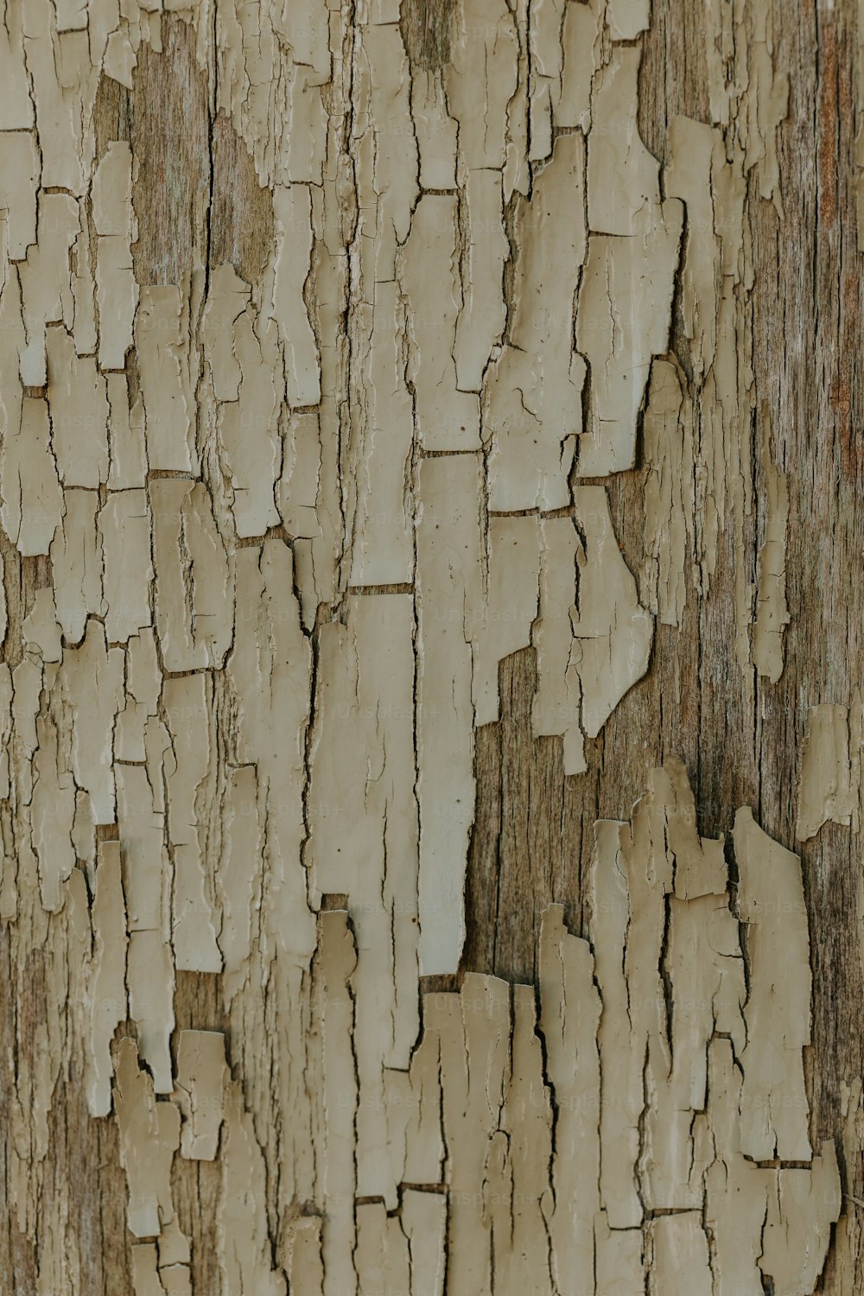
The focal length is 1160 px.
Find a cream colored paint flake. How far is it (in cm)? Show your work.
Position in the image: (444, 696)
Edges: (436, 972), (452, 455)
Apparent span = sqrt((452 - 436)^2 + (972 - 455)^2) = 517 px
Real span: about 8.0 cm
Distance from the camera = focal length * real span / apparent span = 1160 * 8.0 / 517 = 17.9 cm
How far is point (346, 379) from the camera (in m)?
0.18
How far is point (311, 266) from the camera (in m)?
0.18
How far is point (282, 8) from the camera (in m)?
0.18
